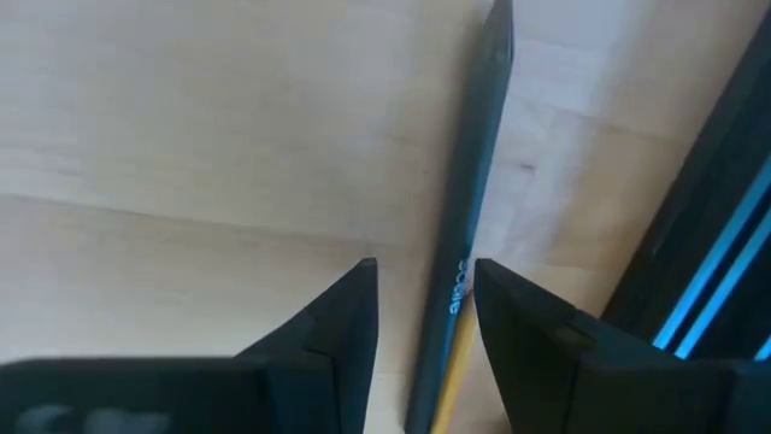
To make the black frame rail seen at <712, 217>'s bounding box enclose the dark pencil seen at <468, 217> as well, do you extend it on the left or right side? Left.
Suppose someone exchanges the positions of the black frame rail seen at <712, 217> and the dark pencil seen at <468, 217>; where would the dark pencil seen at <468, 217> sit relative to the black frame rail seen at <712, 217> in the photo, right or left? Right.
